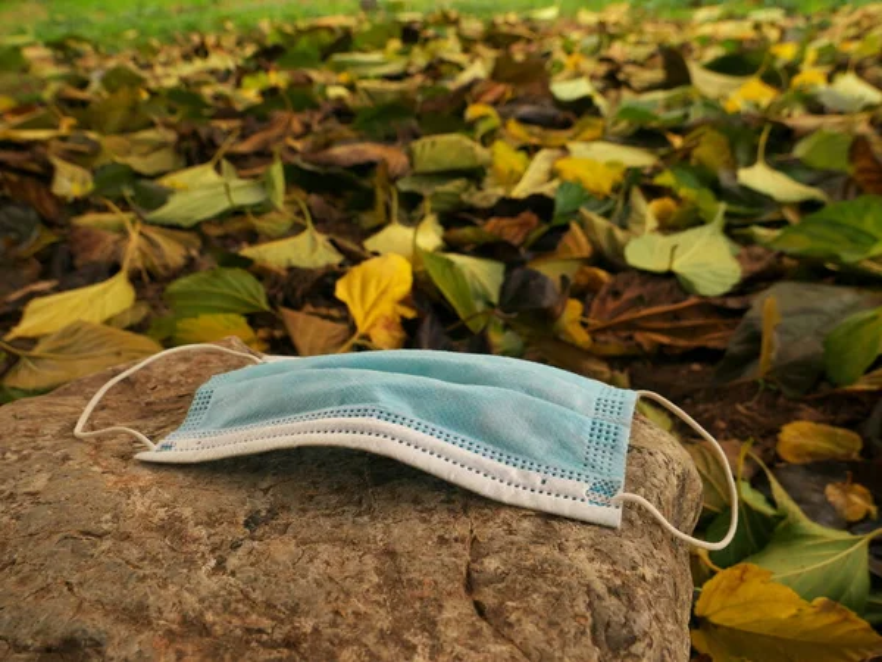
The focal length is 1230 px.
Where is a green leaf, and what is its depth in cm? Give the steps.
Pixel: (815, 556)
Opposite edges: (762, 465), (866, 598)
Size in the image = √((866 − 762)² + (598 − 465)²) = 169 px
Physical size ≈ 7.4 cm
Distance = focal length × physical size ÷ size in the image = 1230 × 7.4 ÷ 169 = 53.9 cm
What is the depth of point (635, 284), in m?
0.723
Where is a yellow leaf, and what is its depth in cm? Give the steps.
Pixel: (75, 308)
Opposite edges: (6, 336), (134, 289)
Size in the image = √((134 − 6)² + (336 − 289)²) = 136 px
Physical size ≈ 7.7 cm
Distance = focal length × physical size ÷ size in the image = 1230 × 7.7 ÷ 136 = 69.6 cm
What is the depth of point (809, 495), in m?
0.579
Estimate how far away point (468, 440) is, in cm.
46.8
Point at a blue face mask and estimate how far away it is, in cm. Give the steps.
Pixel: (427, 421)
Opposite edges: (97, 392), (721, 456)
Size in the image = √((721 − 97)² + (456 − 392)²) = 627 px
Physical size ≈ 24.5 cm
Distance = focal length × physical size ÷ size in the image = 1230 × 24.5 ÷ 627 = 48.1 cm
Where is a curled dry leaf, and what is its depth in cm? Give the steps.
Pixel: (362, 156)
Opposite edges: (303, 155), (407, 159)
Size in the image = √((407 − 303)² + (159 − 155)²) = 104 px
Physical size ≈ 7.5 cm
Distance = focal length × physical size ÷ size in the image = 1230 × 7.5 ÷ 104 = 88.7 cm
